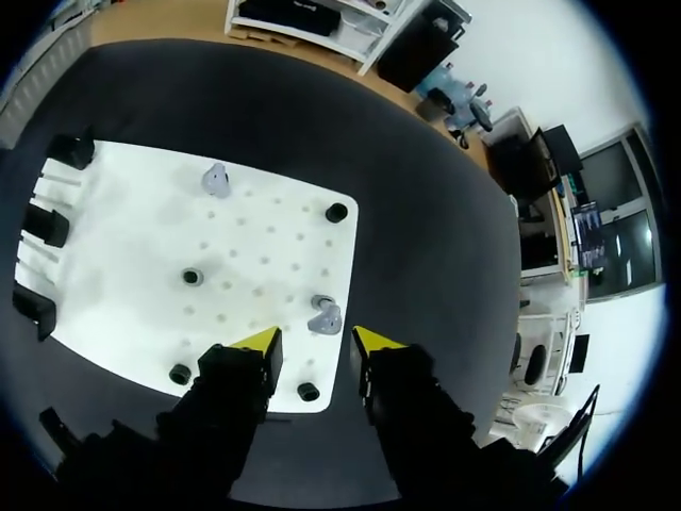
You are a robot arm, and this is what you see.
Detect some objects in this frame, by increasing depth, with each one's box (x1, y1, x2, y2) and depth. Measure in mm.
1. gray plastic part: [201, 163, 230, 198], 102 mm
2. gray plastic part: [308, 295, 343, 335], 110 mm
3. plastic water bottle: [415, 63, 453, 99], 1326 mm

